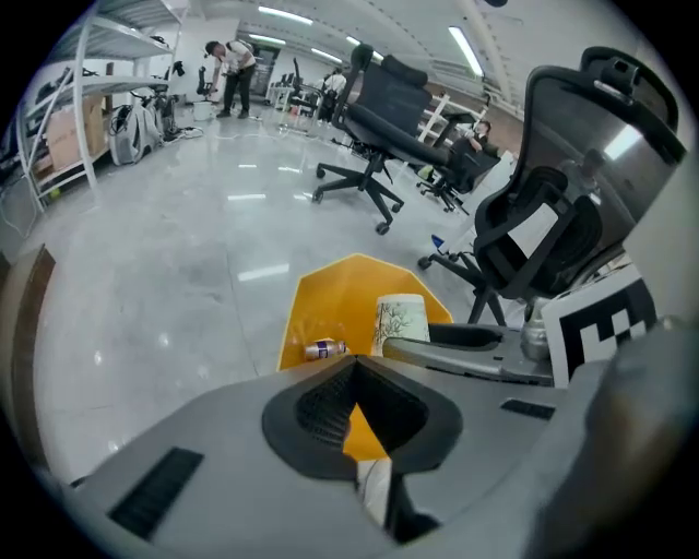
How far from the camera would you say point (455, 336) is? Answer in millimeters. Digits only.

165

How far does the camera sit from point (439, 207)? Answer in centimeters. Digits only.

193.8

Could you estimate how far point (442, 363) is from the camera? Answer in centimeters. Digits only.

9.3

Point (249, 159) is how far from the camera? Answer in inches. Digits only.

34.5

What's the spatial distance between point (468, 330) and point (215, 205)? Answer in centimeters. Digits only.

87.1

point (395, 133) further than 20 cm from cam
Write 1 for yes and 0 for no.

1

